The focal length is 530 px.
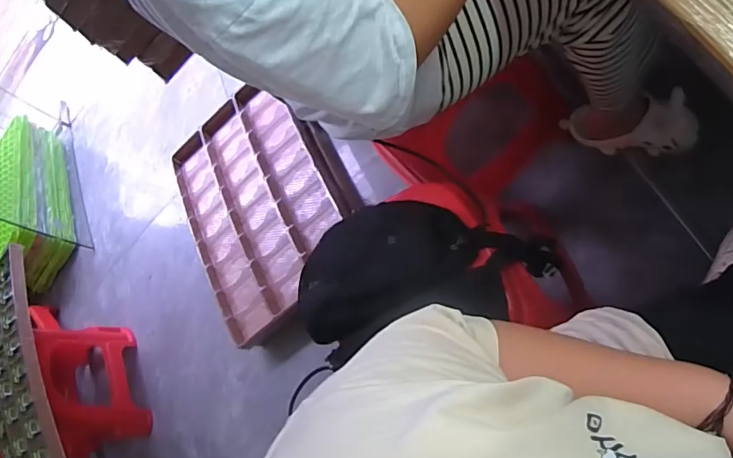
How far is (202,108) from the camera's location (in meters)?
1.814

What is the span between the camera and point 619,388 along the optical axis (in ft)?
1.007

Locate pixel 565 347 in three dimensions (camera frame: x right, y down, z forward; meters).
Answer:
(0.136, 0.088, 0.353)

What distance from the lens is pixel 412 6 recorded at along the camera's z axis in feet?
1.383

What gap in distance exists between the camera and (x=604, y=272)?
104.7cm

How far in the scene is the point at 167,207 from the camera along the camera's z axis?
5.824ft

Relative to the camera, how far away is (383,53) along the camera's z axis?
43.2cm

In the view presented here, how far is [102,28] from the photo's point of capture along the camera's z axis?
2.719 feet

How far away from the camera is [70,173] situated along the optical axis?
2348mm

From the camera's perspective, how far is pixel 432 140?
0.874 metres
